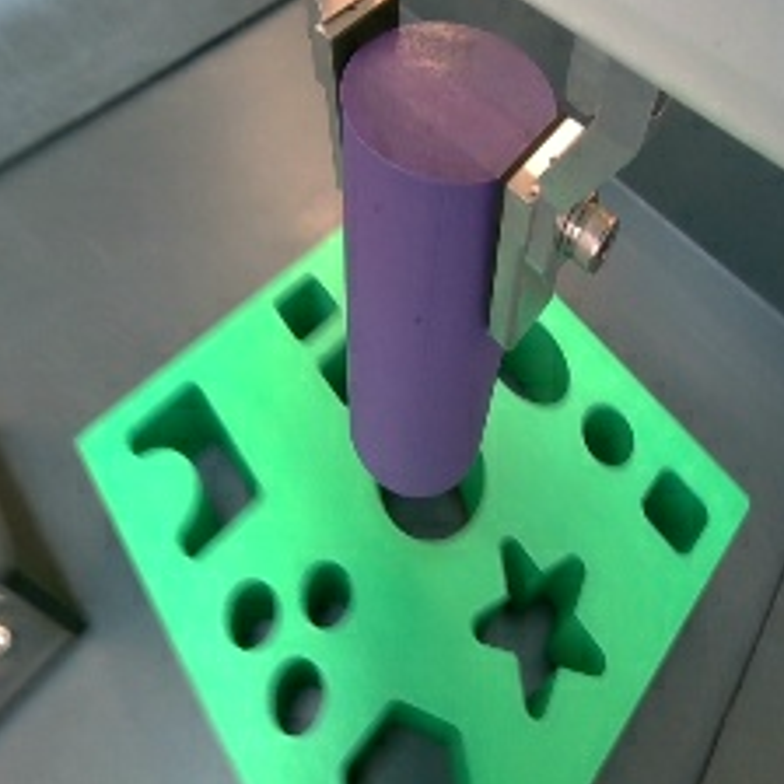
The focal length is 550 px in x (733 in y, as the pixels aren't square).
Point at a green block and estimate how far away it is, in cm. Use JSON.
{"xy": [278, 572], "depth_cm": 23.4}
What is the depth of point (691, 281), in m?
0.39
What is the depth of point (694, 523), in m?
0.27
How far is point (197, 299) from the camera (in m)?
0.35
